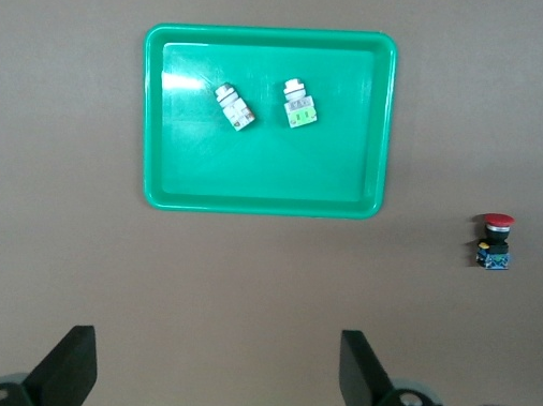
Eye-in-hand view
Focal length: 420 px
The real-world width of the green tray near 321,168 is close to 335 mm.
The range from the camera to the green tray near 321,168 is 604 mm.
